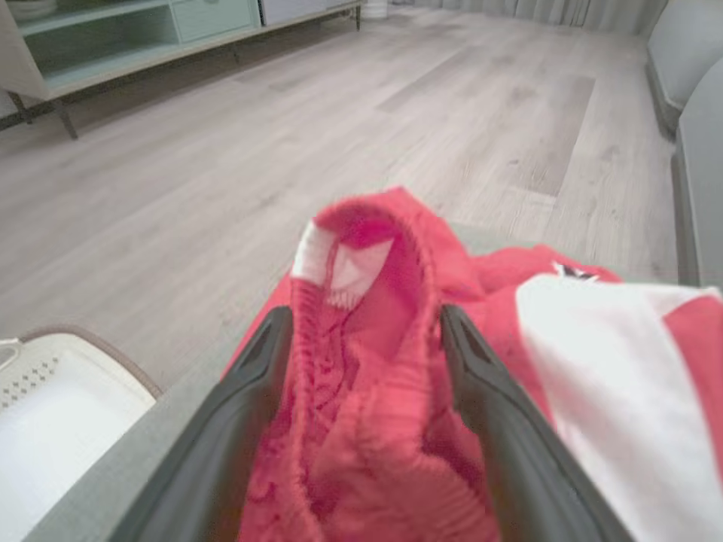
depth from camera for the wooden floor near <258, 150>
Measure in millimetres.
1194 mm

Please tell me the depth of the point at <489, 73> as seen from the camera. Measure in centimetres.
178.6 cm

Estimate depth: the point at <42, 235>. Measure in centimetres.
88.6 cm

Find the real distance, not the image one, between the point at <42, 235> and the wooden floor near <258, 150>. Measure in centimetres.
62.1 cm

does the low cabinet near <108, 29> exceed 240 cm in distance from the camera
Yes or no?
No

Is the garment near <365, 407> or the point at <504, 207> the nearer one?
The garment near <365, 407>

